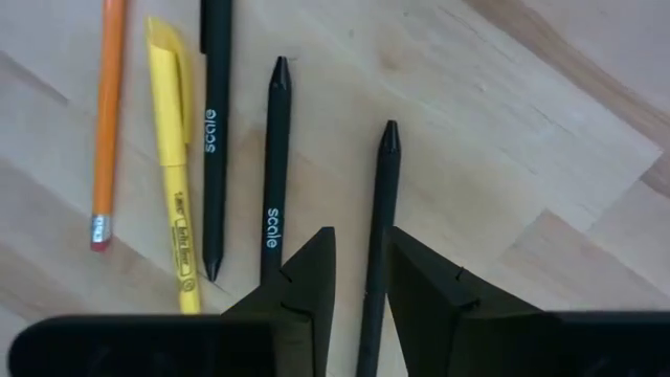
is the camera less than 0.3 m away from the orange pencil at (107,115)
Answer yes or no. Yes.
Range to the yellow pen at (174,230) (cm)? 15.6 cm.
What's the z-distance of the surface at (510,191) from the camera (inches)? 5.7 in.
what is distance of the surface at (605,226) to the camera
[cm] 14.2 cm.
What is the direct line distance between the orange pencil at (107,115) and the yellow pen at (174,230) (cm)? 6.1 cm.
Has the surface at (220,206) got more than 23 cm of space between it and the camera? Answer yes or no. No.
